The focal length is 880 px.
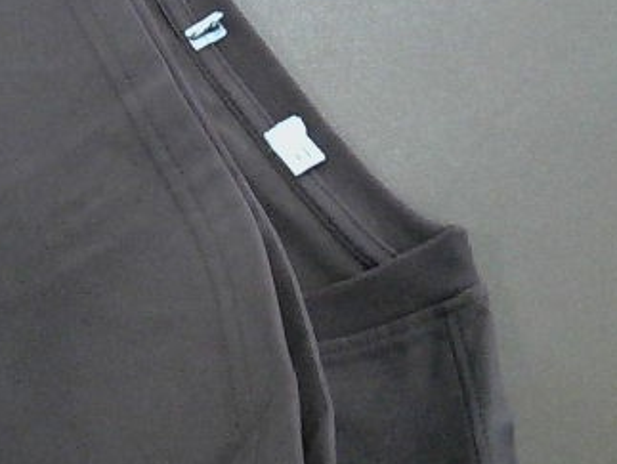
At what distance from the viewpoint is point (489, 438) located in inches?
10.48

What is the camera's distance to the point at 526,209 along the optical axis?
30.1 centimetres

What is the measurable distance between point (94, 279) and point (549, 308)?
0.485ft

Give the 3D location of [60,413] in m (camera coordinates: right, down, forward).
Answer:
(-0.080, 0.059, 0.279)

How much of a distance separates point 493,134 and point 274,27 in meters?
0.09

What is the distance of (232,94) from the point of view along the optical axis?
31.6 cm

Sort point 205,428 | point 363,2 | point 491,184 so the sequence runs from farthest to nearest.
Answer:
point 363,2 > point 491,184 > point 205,428

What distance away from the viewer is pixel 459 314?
280 mm

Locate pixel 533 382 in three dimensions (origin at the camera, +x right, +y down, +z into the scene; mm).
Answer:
(70, 47, 285)

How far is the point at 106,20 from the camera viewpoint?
31.9cm

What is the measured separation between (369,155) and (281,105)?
36 millimetres

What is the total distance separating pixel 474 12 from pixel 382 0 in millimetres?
33

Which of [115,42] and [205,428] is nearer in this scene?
[205,428]

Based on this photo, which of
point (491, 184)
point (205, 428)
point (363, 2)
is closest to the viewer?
point (205, 428)

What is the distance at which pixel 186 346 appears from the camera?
28.2cm

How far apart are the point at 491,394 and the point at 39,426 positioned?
0.465 ft

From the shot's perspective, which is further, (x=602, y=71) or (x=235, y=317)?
(x=602, y=71)

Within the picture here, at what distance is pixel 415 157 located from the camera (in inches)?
12.09

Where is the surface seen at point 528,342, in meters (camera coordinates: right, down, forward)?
(0.069, 0.035, 0.288)

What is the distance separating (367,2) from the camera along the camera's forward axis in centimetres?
32.6

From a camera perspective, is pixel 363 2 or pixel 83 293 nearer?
pixel 83 293

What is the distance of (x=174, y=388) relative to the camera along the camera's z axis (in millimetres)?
279

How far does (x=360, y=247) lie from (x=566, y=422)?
0.08m
